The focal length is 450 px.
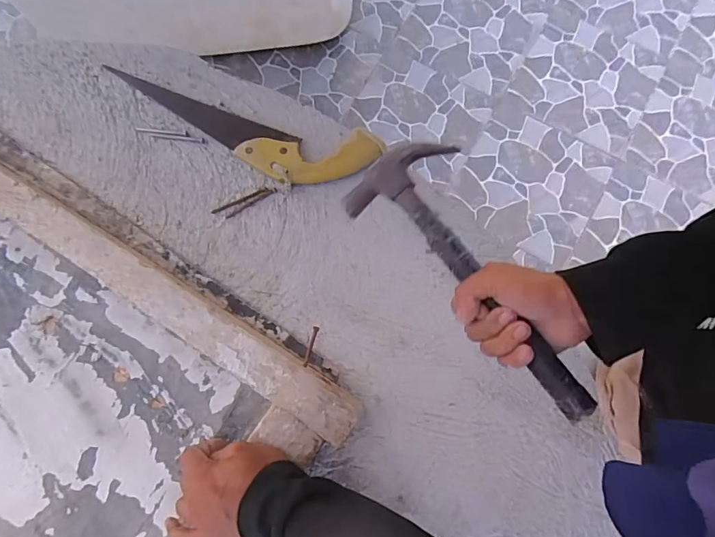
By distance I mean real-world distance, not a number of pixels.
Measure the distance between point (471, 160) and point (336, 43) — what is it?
591 mm

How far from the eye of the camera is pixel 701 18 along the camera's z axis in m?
1.441

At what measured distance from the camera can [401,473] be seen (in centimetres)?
50.2

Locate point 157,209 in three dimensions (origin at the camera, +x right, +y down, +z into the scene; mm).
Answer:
(-258, -76, 576)

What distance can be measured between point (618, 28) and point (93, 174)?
1.599m

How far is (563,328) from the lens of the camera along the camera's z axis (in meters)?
0.384

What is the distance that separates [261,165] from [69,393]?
0.345 meters

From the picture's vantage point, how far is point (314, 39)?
4.651 feet

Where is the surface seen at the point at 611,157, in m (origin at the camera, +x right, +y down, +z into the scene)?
(0.768, -0.336, 1.358)

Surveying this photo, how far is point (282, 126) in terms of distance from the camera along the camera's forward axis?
59.9cm

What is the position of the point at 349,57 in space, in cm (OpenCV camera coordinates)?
(-2.7, -68.1, 144.6)

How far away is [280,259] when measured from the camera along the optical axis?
559 millimetres

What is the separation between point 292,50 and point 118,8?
0.497 m

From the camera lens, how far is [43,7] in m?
1.194

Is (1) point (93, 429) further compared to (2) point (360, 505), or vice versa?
(1) point (93, 429)

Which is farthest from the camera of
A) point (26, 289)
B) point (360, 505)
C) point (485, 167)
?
point (485, 167)

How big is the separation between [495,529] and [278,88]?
4.471ft

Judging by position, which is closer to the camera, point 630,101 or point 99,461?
point 99,461

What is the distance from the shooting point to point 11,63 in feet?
2.060

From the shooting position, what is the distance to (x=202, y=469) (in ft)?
1.346

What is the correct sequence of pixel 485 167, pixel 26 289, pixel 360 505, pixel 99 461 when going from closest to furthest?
1. pixel 360 505
2. pixel 99 461
3. pixel 26 289
4. pixel 485 167

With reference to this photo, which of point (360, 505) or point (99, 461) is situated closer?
point (360, 505)

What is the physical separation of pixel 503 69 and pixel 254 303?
50.27 inches
